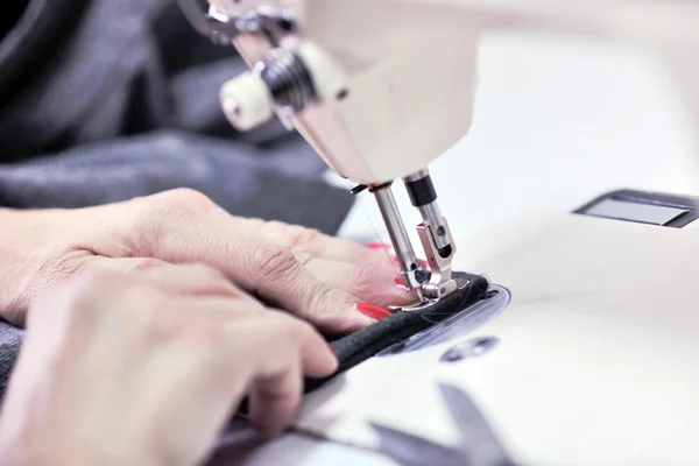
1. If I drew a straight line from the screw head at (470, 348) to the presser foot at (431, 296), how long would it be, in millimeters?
~45 mm
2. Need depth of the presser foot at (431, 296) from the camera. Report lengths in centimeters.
~45.5 cm
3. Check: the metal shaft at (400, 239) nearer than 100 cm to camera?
yes
